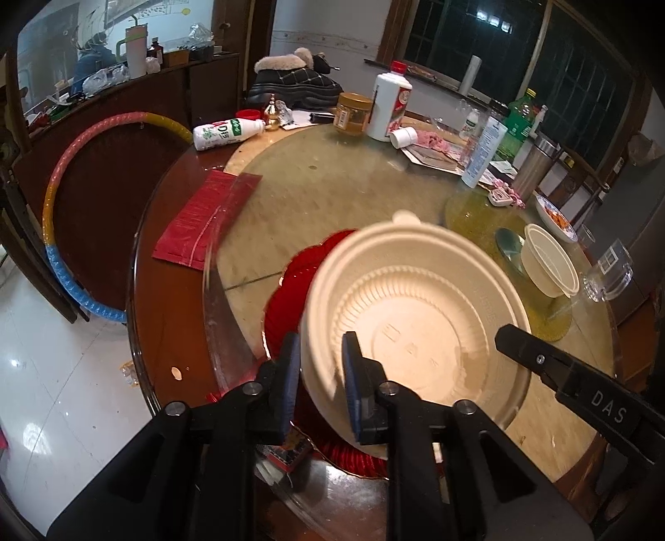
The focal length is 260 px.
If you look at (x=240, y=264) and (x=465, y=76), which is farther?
(x=465, y=76)

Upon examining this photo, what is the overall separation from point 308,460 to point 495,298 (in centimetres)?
18.9

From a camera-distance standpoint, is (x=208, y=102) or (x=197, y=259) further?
(x=208, y=102)

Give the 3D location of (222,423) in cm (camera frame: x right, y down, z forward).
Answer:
(-2.9, 4.4, 6.2)

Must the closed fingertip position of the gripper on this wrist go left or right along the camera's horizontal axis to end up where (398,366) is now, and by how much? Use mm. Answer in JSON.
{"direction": "right", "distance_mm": 47}

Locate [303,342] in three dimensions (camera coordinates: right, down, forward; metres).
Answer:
(-0.008, 0.032, 0.116)

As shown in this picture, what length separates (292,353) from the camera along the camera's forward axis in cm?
10.3

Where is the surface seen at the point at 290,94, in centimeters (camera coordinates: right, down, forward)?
(-7.4, -44.1, 52.0)

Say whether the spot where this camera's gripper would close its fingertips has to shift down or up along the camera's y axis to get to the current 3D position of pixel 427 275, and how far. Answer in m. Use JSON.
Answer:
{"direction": "up", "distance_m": 0.033}

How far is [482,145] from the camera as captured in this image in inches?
15.44

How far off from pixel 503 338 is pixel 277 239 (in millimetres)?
256

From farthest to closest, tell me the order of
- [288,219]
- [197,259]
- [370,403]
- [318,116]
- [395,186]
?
[318,116] → [395,186] → [288,219] → [197,259] → [370,403]

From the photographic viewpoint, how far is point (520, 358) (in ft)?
0.357

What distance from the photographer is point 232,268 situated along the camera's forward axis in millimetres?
269

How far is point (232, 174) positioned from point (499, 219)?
502mm

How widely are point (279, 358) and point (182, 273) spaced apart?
0.694 ft

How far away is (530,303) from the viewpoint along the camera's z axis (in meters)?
0.290

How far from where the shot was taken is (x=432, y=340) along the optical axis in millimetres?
154

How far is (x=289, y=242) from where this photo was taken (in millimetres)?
304

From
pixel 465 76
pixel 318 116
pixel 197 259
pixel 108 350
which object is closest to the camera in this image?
pixel 197 259

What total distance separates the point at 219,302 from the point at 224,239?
0.280 feet

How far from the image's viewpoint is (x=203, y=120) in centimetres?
110.3

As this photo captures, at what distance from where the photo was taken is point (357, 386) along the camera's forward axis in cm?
8.1

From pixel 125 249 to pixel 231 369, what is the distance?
1.059 meters

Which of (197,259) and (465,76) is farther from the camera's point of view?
(465,76)

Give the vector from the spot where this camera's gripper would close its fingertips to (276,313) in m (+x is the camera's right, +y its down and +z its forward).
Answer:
(-0.028, -0.009, 0.034)

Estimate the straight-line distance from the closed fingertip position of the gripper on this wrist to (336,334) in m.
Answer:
0.013
